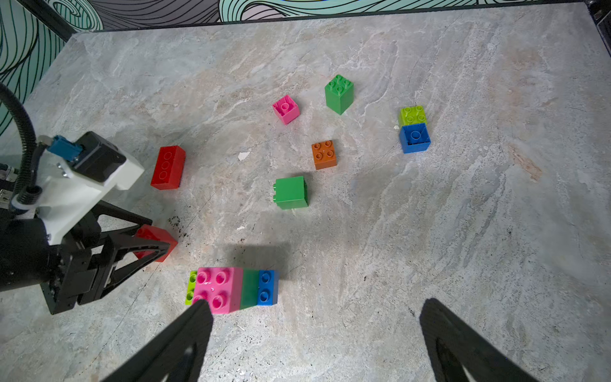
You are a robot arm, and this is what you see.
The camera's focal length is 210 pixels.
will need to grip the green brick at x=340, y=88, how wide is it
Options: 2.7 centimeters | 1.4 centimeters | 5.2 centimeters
5.2 centimeters
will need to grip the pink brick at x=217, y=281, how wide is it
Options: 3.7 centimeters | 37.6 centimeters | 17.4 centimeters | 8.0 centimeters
3.7 centimeters
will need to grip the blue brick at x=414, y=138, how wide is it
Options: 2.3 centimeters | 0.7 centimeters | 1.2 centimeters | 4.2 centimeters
4.2 centimeters
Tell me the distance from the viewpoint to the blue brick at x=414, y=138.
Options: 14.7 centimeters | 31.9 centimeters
31.9 centimeters
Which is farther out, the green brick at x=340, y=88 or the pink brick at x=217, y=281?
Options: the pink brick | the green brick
the green brick
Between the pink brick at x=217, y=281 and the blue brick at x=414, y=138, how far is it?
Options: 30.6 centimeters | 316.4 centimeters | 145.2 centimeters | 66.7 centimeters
30.6 centimeters
